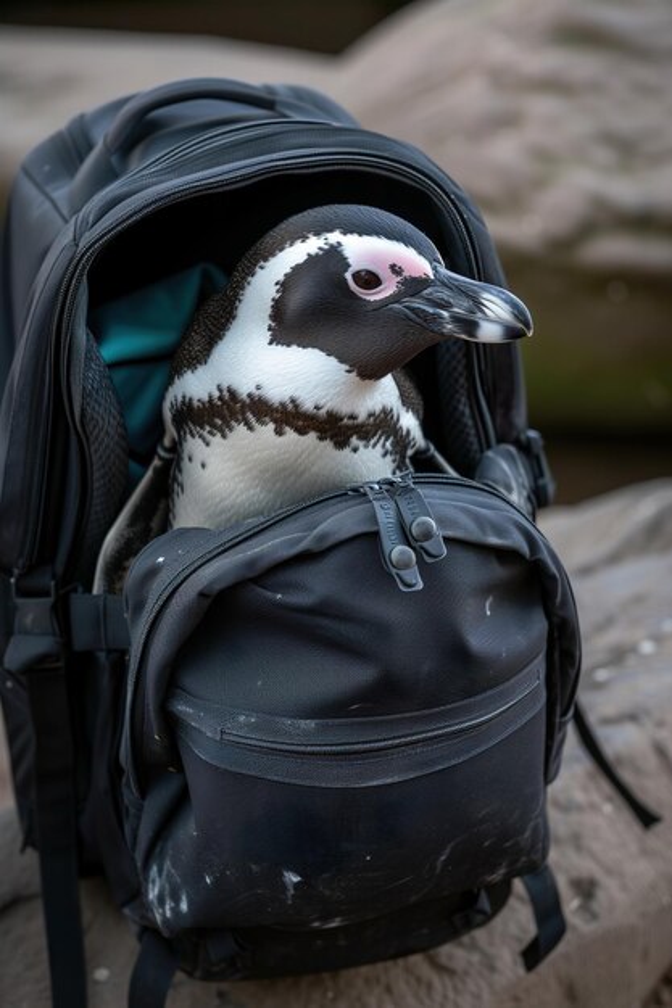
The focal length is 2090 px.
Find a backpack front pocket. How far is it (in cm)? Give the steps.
Location: (339, 715)
Opposite edges: (129, 844), (561, 580)
Span in the image = sqrt((561 - 129)^2 + (844 - 580)^2) = 506 px
Physical span ≈ 25.1 cm
Depth = focal length * physical span / span in the image = 2090 * 25.1 / 506 = 103.7 cm
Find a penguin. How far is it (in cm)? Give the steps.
Location: (305, 372)
Opposite edges: (95, 578), (437, 250)
Span in the image = sqrt((437 - 95)^2 + (578 - 250)^2) = 474 px
Physical span ≈ 25.4 cm
Depth = focal length * physical span / span in the image = 2090 * 25.4 / 474 = 112.0 cm
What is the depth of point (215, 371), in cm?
114.2
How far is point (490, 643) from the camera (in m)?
1.039
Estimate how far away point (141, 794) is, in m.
1.101
